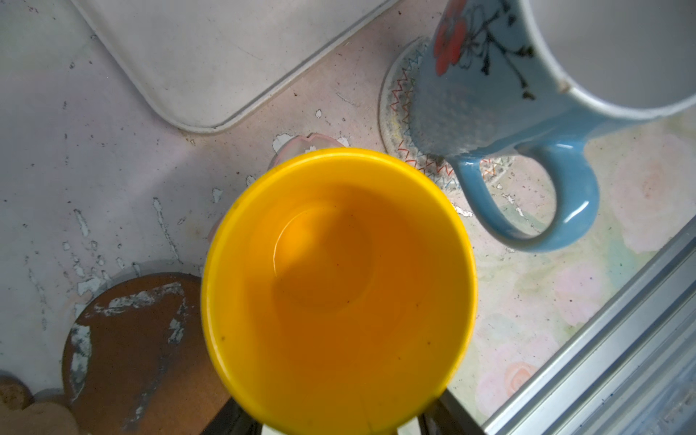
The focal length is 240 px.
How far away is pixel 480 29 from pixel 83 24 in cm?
21.5

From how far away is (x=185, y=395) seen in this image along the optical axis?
155 mm

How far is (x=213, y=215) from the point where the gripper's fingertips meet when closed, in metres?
0.12

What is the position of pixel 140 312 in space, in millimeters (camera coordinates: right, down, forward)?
(-121, 43, 149)

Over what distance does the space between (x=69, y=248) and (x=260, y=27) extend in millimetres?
177

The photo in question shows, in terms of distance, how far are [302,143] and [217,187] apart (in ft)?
0.20

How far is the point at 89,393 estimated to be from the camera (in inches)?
5.79

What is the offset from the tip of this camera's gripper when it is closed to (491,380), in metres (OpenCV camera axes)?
(0.122, 0.054, 0.098)

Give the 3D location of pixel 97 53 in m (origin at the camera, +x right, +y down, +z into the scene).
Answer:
(-0.144, -0.104, 0.147)

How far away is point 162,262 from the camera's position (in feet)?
0.52

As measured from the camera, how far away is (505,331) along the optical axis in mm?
192

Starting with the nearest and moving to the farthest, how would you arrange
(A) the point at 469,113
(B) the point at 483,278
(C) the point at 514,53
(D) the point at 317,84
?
1. (C) the point at 514,53
2. (A) the point at 469,113
3. (D) the point at 317,84
4. (B) the point at 483,278

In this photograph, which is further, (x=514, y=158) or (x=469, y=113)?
(x=514, y=158)

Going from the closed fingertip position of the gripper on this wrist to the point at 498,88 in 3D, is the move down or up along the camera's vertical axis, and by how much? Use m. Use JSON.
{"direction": "up", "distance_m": 0.097}

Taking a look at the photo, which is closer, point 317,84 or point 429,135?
point 429,135

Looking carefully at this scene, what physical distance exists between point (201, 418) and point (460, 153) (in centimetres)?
21.7

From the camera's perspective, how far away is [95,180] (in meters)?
0.15

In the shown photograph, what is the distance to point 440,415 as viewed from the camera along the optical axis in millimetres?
71

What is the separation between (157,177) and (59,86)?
2.80 inches

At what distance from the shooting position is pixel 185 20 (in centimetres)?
15.1

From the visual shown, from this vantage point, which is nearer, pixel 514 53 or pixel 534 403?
pixel 514 53

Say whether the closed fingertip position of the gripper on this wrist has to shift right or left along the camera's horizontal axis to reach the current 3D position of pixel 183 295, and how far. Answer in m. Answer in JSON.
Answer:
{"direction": "left", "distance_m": 0.096}

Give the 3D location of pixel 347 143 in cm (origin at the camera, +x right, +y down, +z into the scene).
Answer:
(0.6, -6.1, 17.0)

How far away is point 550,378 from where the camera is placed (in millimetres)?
199

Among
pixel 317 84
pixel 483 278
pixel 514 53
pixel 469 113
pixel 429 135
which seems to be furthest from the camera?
pixel 483 278

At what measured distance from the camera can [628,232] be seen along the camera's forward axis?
20.3cm

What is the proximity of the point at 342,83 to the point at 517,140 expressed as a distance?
0.384 ft
